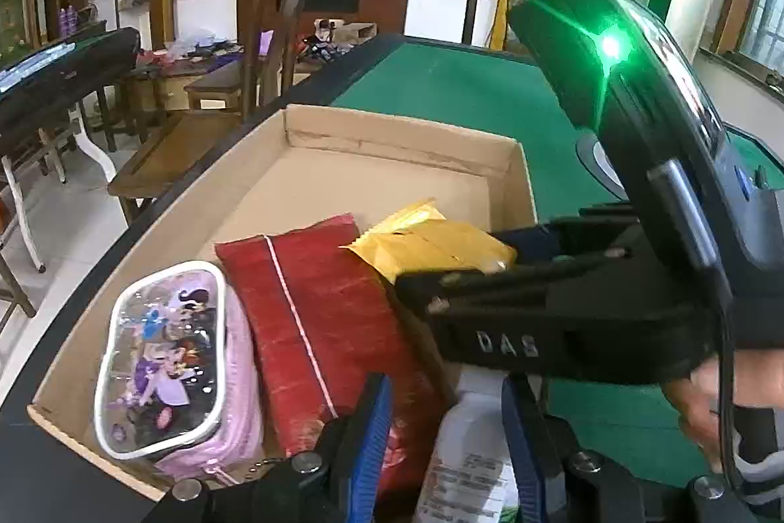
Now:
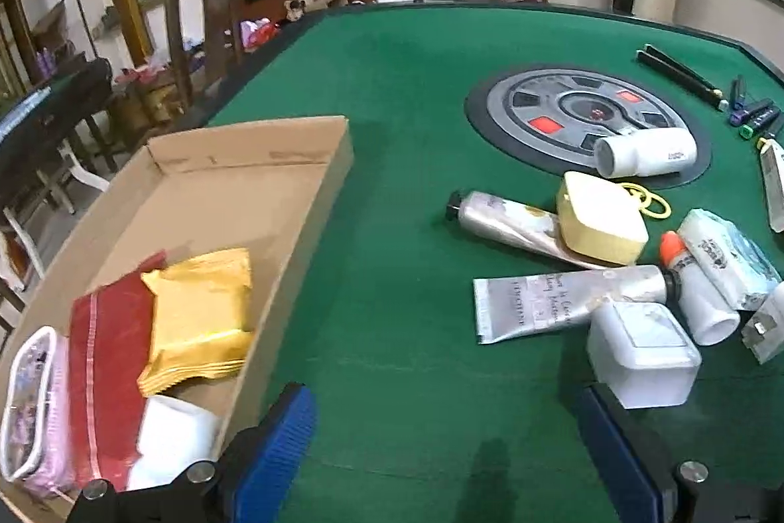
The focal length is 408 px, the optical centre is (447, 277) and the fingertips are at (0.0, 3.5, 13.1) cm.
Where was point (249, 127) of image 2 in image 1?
[412, 122]
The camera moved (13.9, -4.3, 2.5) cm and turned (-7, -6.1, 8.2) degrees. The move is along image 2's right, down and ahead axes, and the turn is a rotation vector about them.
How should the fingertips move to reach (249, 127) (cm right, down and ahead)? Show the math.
Match in image 1: (412, 122)
Lens distortion: too large to triangulate
Estimated depth ≈ 27.3 cm
Right of the camera ≈ -15.3 cm
Down from the camera ≈ -11.6 cm
Offset = (right, down, depth) - fingertips = (-15.3, -11.6, 27.3) - (0.0, 3.5, 13.1) = (-15.3, -15.1, 14.2) cm
Between the fingers? no
